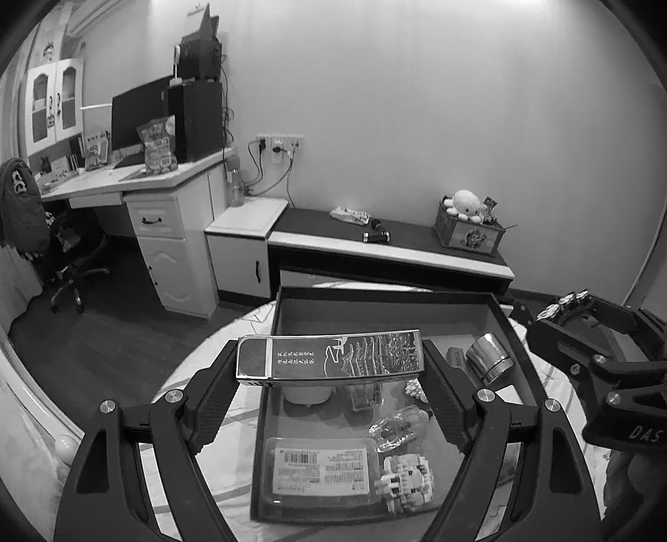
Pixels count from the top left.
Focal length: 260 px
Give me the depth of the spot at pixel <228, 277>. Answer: Around 119.8 cm.
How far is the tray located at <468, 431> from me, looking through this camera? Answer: Around 5.9 cm.
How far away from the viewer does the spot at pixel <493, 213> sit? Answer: Around 121.0 cm.
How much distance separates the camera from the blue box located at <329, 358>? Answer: Around 9.8 cm.
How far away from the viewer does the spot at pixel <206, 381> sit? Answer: Around 7.8 cm.
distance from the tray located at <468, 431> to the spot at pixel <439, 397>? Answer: Around 2.3 cm.
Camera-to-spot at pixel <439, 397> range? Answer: Around 8.2 cm.
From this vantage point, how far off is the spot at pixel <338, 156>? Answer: Around 116.3 cm.
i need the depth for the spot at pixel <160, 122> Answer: Around 68.2 cm.
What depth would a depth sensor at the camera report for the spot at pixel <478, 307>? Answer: Around 30.1 cm.
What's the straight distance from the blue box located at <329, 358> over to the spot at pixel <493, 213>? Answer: Around 150.5 cm.
